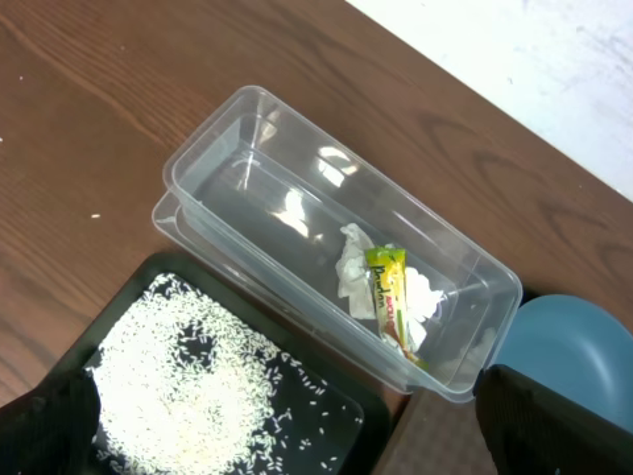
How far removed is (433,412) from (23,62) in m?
0.58

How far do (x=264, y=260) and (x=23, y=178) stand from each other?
0.27 metres

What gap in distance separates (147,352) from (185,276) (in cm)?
8.0

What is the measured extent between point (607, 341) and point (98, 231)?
56.1 cm

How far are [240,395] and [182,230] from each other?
173 millimetres

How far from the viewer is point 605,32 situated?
492 mm

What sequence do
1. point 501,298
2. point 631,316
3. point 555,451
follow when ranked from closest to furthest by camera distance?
point 555,451 → point 501,298 → point 631,316

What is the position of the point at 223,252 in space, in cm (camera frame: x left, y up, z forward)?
(9.6, -1.6, 43.5)

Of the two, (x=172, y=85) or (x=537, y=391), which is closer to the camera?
(x=537, y=391)

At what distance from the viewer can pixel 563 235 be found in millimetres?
579

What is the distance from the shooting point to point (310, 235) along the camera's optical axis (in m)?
0.47

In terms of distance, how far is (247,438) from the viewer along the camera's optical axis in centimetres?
38.6

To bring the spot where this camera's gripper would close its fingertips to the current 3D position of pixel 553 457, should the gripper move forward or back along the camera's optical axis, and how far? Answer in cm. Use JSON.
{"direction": "back", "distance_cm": 2.2}

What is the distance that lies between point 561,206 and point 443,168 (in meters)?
0.17

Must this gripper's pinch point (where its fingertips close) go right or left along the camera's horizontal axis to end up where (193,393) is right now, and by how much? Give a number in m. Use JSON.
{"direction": "left", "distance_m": 0.105}

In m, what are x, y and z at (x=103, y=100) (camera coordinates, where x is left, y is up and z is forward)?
(0.240, 0.154, 0.464)

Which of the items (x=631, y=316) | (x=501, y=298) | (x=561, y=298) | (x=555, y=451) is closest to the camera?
(x=555, y=451)

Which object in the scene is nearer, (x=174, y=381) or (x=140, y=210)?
(x=174, y=381)

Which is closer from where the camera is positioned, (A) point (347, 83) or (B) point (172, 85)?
(B) point (172, 85)

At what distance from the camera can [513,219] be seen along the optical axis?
0.57m

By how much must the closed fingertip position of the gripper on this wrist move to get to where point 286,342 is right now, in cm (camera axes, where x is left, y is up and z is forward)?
(2.2, -7.0, 33.1)

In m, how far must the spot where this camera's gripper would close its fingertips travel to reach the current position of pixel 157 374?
0.33

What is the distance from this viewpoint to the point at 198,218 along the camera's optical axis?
14.58 inches

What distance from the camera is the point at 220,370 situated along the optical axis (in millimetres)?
399

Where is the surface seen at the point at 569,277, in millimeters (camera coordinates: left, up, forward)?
(-314, -50, 557)

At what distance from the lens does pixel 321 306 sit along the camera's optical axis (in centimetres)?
36.0

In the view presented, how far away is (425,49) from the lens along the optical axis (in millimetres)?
614
